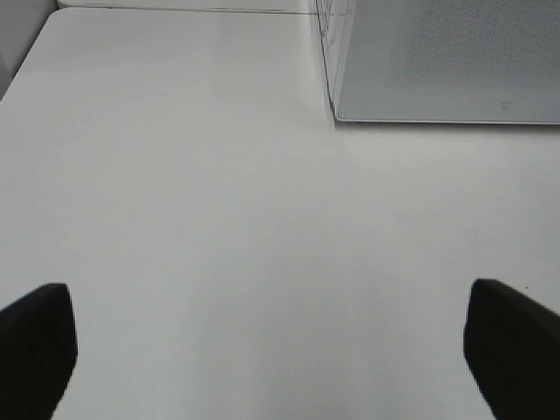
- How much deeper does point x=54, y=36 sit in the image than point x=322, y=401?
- Looks like 11.2 inches.
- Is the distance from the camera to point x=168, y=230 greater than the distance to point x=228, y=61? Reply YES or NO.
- NO
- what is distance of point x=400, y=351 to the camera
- I'd estimate 14.4 inches.
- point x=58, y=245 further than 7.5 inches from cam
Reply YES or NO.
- YES
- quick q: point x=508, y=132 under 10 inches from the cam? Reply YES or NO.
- NO
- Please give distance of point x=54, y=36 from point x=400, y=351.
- I'd say 22.3 inches.
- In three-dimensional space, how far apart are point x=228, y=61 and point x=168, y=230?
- I'd say 10.5 inches.
